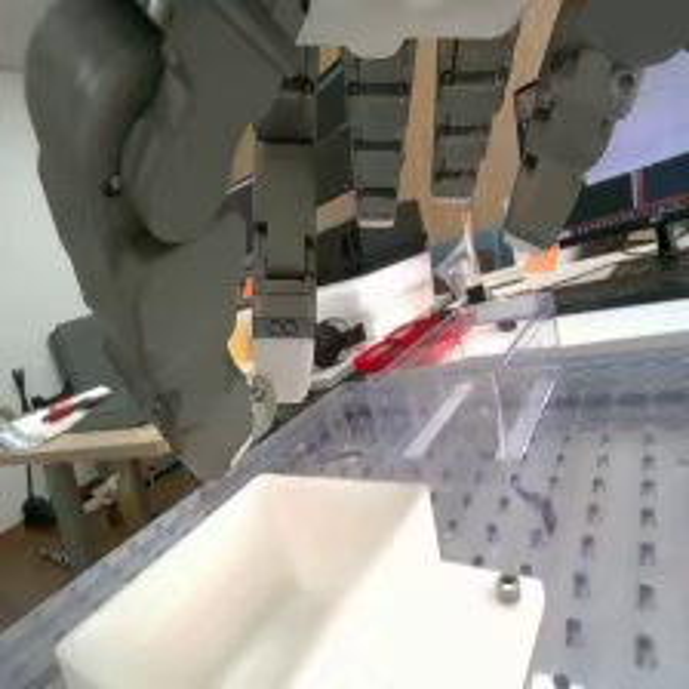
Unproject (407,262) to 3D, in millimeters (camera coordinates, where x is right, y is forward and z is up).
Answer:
(194, 1398, 200)

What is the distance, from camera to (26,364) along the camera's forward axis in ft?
11.90

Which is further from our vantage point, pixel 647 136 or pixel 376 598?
pixel 647 136

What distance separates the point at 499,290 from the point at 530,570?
1172 millimetres

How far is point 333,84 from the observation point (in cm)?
146.6

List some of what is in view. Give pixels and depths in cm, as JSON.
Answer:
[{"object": "small round metal fastener", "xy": [505, 589], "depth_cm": 18.1}]

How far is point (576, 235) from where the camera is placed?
99.9cm

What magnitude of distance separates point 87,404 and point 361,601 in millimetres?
1626

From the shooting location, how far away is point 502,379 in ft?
1.03

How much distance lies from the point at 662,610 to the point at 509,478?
115 mm

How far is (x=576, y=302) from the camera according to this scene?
846 millimetres

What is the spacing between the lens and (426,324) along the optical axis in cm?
106.0

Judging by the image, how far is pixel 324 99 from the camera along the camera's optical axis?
151.4cm

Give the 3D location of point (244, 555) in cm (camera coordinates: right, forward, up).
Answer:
(-5.1, 20.5, -7.8)

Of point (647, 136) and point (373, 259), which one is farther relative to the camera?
point (373, 259)

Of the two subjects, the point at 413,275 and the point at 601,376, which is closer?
the point at 601,376

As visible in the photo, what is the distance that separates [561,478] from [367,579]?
6.88 inches

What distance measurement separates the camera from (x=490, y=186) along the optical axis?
2.66 m
